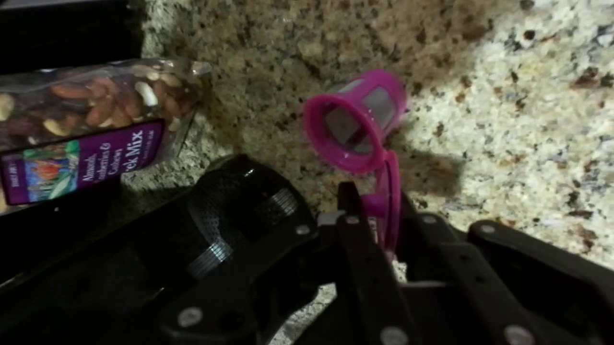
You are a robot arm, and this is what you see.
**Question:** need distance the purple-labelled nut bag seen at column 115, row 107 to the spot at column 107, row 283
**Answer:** 13.8 cm

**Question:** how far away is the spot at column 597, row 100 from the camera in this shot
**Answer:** 16.5 cm

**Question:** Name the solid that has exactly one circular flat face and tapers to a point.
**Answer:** A cone.

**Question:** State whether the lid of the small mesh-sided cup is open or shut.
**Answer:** The lid is open.

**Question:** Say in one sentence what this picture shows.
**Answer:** A black gripper is at a small pink reusable coffee pod on a speckled stone countertop, with a bag of mixed nuts off to the left.

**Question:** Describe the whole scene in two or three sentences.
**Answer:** A speckled granite-like countertop is seen from a camera mounted on a black gripper. A pink cup with mesh sides and a hinged lid lies on its side near the gripper's fingers. To the left are a clear bag of nuts with a purple label and some glossy black objects.

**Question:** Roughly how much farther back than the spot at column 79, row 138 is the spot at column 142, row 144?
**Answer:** 4.3 cm

